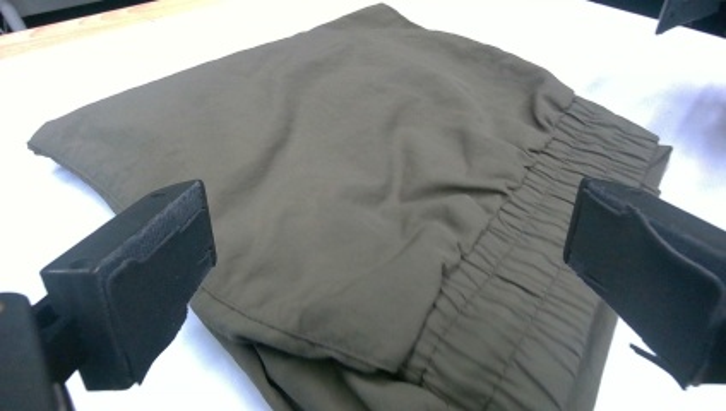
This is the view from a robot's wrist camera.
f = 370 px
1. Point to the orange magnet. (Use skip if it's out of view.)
skip
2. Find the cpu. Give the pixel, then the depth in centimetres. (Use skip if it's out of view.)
skip
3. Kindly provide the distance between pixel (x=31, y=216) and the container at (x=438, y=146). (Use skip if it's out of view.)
skip
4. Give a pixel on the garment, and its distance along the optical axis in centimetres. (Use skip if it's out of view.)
(x=343, y=187), 18.5cm
